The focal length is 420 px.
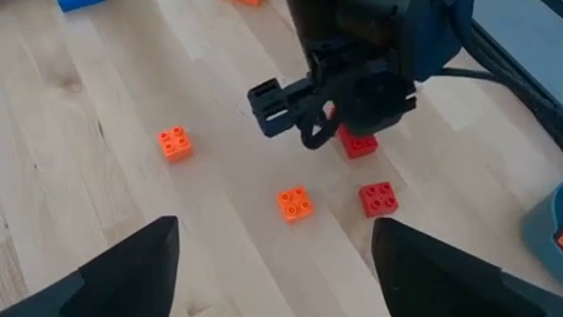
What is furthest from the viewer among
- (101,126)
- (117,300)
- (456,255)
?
(101,126)

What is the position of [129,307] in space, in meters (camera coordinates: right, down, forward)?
(-0.025, 0.025, 0.066)

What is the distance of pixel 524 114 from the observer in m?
0.54

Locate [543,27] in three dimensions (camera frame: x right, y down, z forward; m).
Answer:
(0.992, -0.498, 1.686)

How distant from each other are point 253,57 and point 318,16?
256mm

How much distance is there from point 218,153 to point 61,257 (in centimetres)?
20.9

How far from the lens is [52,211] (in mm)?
451

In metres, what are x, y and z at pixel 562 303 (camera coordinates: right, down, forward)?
(0.042, 0.022, 0.067)

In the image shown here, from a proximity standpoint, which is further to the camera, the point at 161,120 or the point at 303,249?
the point at 161,120

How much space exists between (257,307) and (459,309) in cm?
37.3

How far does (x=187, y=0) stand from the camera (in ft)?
1.95

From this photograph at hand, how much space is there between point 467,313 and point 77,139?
50.5 centimetres

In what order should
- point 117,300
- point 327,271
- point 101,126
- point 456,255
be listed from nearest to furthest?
point 117,300
point 456,255
point 327,271
point 101,126

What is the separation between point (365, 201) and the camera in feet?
1.54

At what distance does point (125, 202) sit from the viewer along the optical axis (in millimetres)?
462

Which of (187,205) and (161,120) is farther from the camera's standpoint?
(161,120)

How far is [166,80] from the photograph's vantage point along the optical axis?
21.07 inches

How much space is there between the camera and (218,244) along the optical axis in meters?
0.45

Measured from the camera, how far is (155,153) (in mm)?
490

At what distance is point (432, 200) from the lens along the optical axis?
48.7cm

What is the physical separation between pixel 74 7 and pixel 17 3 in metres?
0.09

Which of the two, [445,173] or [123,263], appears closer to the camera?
[123,263]

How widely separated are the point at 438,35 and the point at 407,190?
25.0 cm
